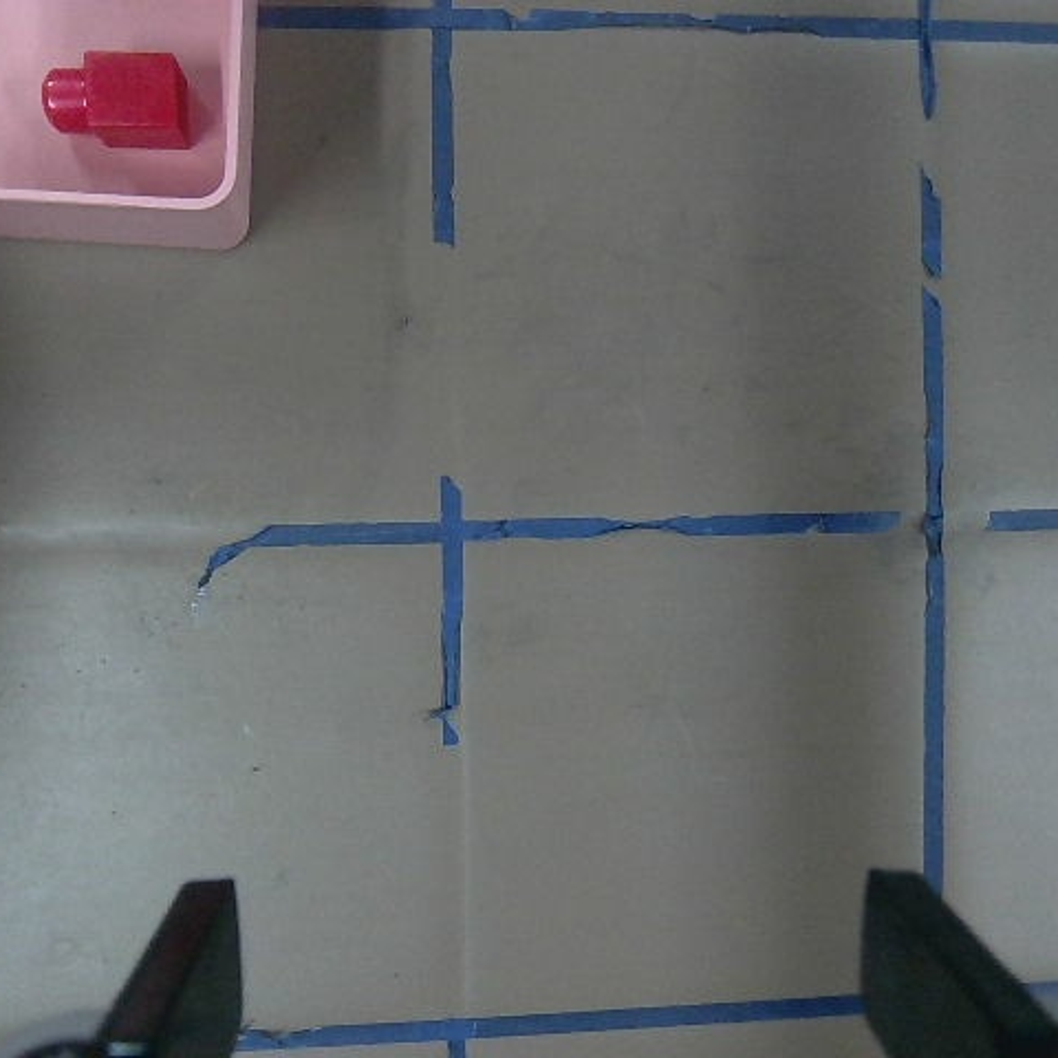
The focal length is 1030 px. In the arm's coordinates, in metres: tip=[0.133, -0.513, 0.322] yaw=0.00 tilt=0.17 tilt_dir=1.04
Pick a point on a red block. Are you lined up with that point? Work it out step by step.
Red block: at (128, 100)
Where the gripper would land: (441, 674)
Offset right in the picture ≈ -0.130 m
Offset up in the picture ≈ 0.254 m
Picture right, in the arm's axes = (cos(yaw), sin(yaw)) = (cos(0.00), sin(0.00)) = (1.000, 0.000)
Picture up, in the arm's axes = (-sin(yaw), cos(yaw)) = (0.000, 1.000)
Move = offset right * picture right + offset up * picture up = -0.130 * (1.000, 0.000) + 0.254 * (0.000, 1.000) = (-0.130, 0.254) m
New position = tip + move = (0.133, -0.513) + (-0.130, 0.254) = (0.003, -0.259) m
Distance to move = sqrt((-0.130)^2 + 0.254^2) = 0.285 m
Lined up (within 0.02 m)? 0.285 >= 0.02, so no
